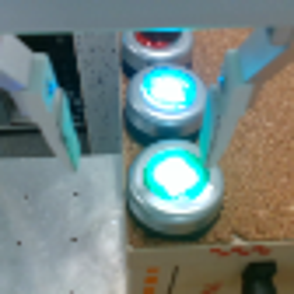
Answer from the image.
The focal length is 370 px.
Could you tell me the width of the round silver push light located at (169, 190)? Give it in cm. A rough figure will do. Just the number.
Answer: 6
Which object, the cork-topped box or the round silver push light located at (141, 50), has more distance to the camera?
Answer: round silver push light
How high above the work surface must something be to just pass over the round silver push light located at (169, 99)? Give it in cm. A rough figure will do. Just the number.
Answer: 49
